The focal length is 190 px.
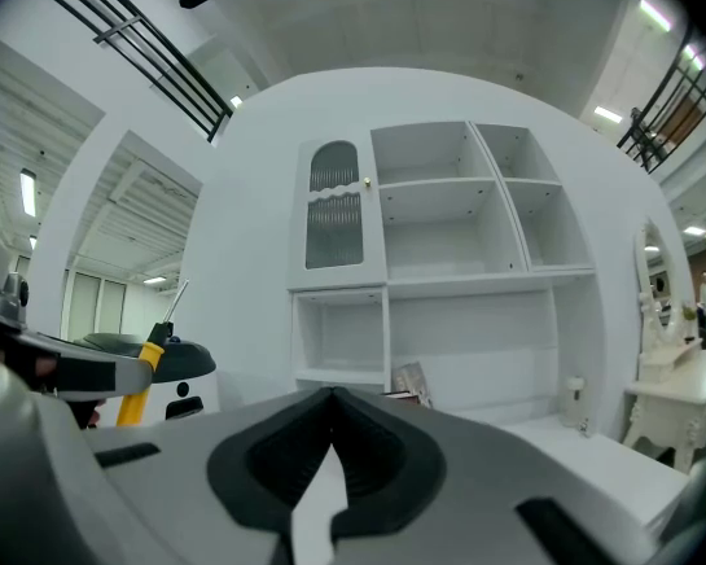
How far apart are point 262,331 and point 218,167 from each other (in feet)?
5.075

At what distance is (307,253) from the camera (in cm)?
60.5

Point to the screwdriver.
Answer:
[132, 408]

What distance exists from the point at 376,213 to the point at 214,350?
111.3 centimetres

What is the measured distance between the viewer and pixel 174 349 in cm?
51.0

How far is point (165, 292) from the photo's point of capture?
4501 mm

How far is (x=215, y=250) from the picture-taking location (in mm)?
1095

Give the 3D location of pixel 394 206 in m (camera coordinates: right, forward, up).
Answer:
(0.159, 0.713, 0.286)

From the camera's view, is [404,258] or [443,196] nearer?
[443,196]

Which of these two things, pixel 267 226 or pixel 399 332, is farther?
pixel 267 226

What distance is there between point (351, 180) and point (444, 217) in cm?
41.7

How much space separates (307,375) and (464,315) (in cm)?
61.0

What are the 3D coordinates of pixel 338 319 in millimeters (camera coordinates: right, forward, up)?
(-58, 798, -154)

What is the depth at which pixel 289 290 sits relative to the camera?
591 millimetres

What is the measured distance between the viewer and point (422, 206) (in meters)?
0.709

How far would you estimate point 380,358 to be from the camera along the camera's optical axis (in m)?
0.727

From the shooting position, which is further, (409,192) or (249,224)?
(249,224)

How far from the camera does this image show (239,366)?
866mm
